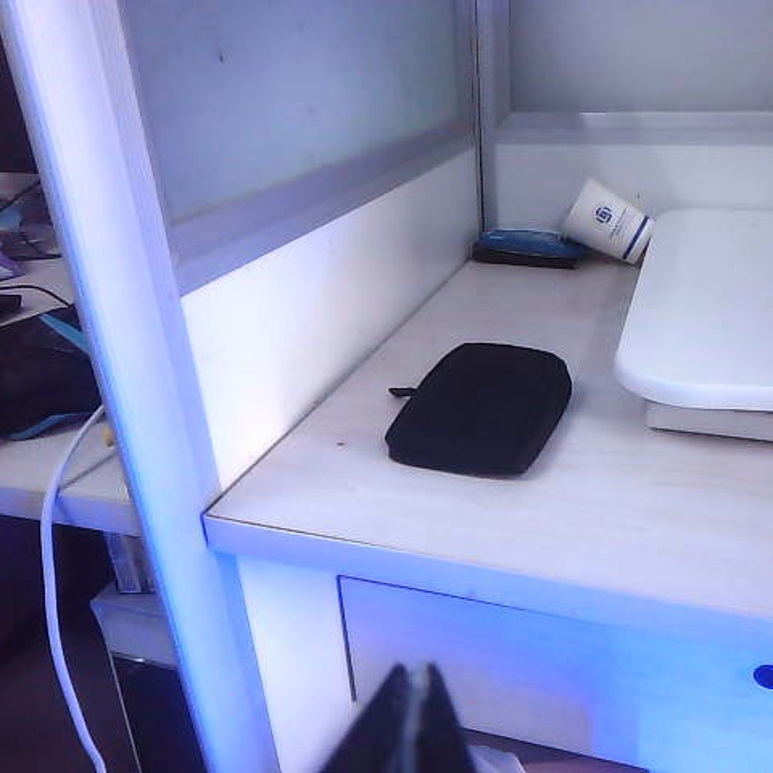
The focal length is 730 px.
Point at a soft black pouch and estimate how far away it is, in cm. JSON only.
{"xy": [482, 414], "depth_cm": 49.2}
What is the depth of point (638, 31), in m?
0.817
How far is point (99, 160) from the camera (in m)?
0.331
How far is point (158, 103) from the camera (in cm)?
38.0
